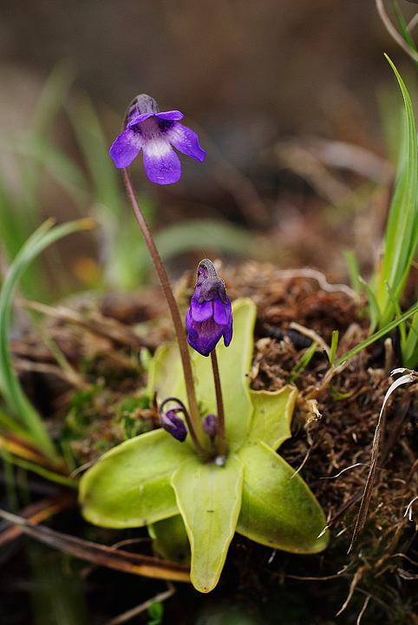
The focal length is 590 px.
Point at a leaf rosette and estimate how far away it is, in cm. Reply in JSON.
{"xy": [210, 486], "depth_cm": 12.3}
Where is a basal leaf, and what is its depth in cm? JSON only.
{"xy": [204, 376], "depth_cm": 14.1}
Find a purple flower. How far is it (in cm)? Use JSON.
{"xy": [208, 312], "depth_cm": 10.6}
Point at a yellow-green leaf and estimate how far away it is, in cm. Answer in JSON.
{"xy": [208, 514], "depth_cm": 11.8}
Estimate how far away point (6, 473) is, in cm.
16.8
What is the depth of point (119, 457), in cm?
13.4
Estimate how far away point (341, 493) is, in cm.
12.7
